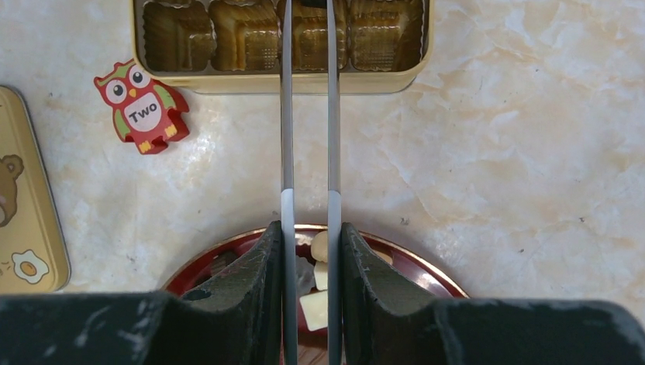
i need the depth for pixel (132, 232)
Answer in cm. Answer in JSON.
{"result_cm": 29}
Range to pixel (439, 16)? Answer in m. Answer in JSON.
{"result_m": 0.24}
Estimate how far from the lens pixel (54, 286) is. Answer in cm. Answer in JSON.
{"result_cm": 29}
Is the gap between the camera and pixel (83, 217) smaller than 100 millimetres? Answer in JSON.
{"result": false}
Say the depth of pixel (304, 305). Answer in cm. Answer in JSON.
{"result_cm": 25}
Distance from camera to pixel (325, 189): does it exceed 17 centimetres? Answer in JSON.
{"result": true}
